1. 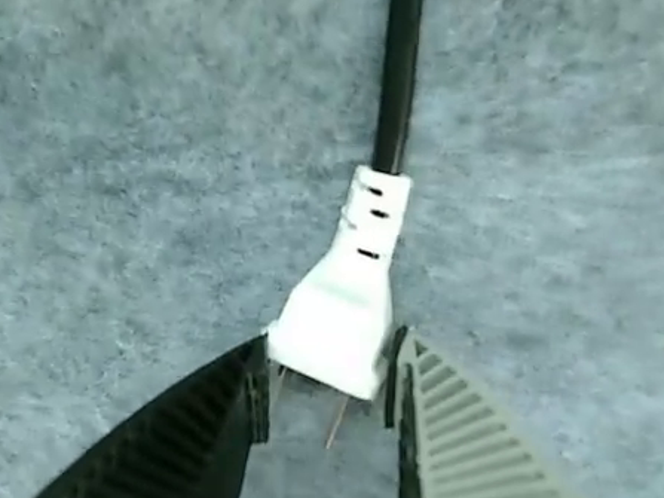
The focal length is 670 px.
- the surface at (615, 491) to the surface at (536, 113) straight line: 3 in
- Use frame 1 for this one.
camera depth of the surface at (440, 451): 4 in
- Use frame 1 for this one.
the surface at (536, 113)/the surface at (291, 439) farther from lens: The surface at (291, 439)
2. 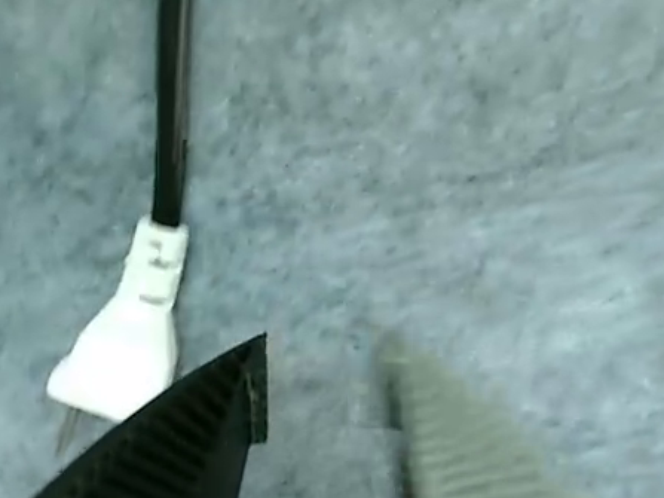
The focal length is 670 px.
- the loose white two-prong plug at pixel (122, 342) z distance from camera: 5 in
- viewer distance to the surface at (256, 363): 5 in
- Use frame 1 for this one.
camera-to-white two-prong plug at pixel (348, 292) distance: 5 in
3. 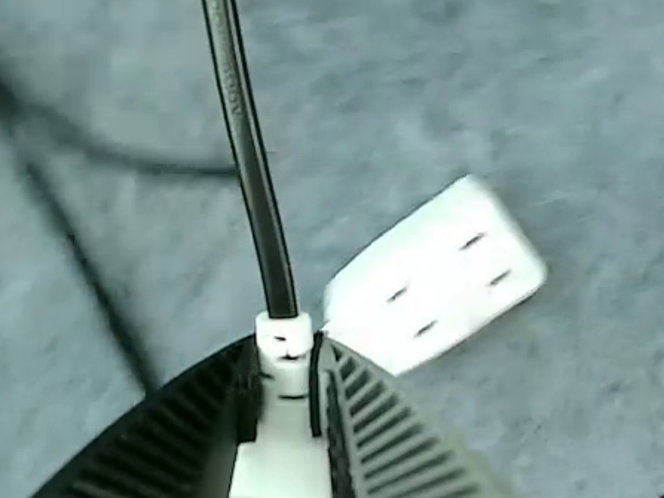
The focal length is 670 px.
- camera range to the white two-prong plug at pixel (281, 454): 5 in
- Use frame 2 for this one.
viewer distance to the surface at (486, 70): 4 in
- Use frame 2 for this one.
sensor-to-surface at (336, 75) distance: 4 in
